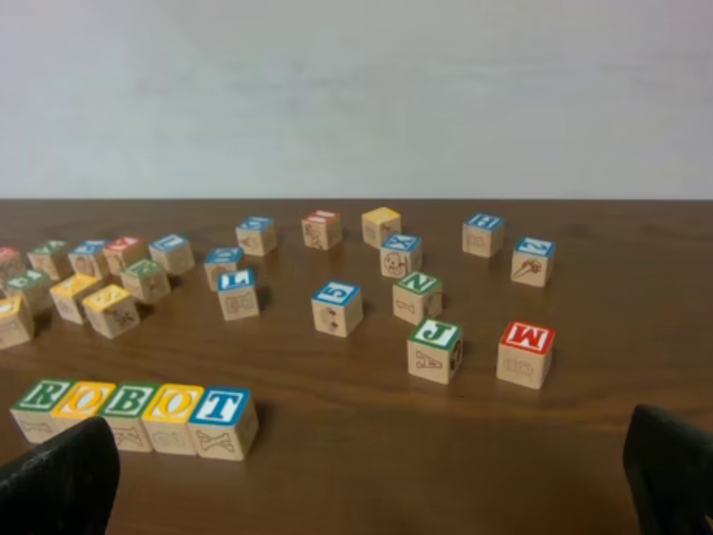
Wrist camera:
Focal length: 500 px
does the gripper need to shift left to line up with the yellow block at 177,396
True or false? True.
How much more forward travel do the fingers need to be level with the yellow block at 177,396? About 7.0 in.
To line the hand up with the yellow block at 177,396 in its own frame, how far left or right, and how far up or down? 4.5 in to the left; 4.9 in down.
